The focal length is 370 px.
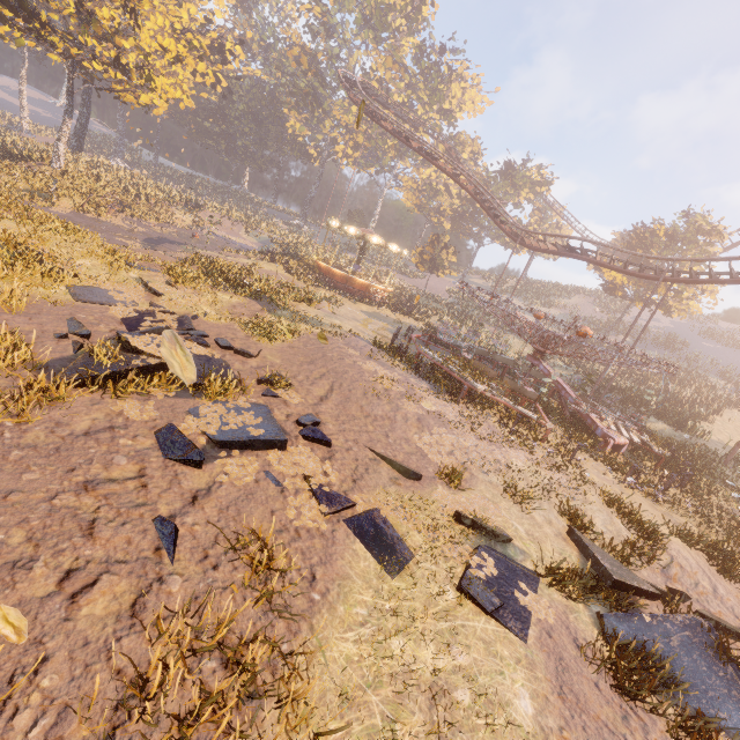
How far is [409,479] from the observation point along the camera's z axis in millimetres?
7965

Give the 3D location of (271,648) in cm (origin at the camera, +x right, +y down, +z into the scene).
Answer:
(-100, 282, 376)

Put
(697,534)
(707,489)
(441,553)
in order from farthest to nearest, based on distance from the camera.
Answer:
(707,489)
(697,534)
(441,553)

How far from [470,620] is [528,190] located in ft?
202

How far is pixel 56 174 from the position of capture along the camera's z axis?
25328 millimetres

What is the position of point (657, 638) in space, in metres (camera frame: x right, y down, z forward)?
(4.34, 4.06, 5.59)

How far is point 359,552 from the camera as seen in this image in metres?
5.55

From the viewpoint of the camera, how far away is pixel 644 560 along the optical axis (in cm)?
802

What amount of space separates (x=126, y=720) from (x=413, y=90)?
71610mm

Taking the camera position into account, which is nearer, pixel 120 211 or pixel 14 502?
pixel 14 502

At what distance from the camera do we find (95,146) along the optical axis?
6088 centimetres

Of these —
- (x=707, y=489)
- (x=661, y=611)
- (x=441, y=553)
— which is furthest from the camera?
(x=707, y=489)

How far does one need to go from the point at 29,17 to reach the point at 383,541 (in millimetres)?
29674

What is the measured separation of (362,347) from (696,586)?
12.1 m

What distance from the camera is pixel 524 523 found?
8102mm

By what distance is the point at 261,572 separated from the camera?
4605 mm

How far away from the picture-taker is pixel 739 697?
551 cm

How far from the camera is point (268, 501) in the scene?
5.82 metres

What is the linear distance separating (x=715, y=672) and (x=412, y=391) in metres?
8.81

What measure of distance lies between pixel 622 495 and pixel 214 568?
11.4 metres

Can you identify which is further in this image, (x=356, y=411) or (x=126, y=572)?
(x=356, y=411)

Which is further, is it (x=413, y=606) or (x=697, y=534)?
(x=697, y=534)

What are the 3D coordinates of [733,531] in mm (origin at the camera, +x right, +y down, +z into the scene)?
(11195, 4966, 11391)
